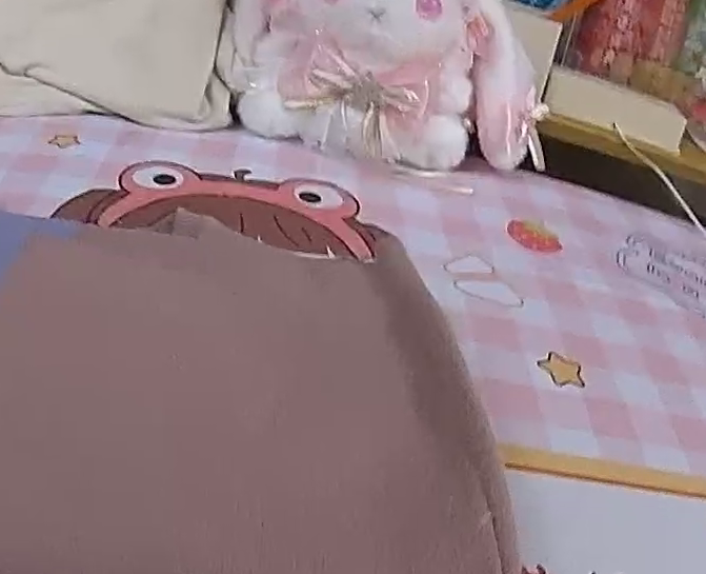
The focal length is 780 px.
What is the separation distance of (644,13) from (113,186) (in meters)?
0.445

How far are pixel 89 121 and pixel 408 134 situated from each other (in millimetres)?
209

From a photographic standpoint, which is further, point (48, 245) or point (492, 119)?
point (492, 119)

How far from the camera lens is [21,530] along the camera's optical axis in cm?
21.9

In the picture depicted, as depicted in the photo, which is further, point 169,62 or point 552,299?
point 169,62

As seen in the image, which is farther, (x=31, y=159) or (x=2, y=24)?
(x=2, y=24)

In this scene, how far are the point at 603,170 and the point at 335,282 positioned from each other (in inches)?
13.93

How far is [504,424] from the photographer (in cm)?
33.3

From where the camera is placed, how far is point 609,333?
0.421 metres

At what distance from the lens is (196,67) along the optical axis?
50.9 centimetres

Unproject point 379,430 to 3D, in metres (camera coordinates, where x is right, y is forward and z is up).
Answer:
(0.010, 0.284, -0.052)

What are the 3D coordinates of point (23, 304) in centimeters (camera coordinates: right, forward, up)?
(-13.1, 29.6, -0.5)

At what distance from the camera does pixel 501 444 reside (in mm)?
322

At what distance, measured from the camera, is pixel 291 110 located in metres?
0.510

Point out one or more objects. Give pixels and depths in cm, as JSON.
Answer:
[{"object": "folded purple-and-brown sweater", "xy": [51, 401], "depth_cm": 26.1}, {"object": "plush bunny", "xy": [377, 33], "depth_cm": 47.6}, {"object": "cream garment", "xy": [51, 22], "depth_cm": 50.3}, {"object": "pink checked tablecloth", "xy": [640, 317], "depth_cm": 44.6}]

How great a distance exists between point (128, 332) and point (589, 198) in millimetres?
397

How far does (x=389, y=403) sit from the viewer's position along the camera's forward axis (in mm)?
295

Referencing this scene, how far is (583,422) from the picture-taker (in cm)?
34.9
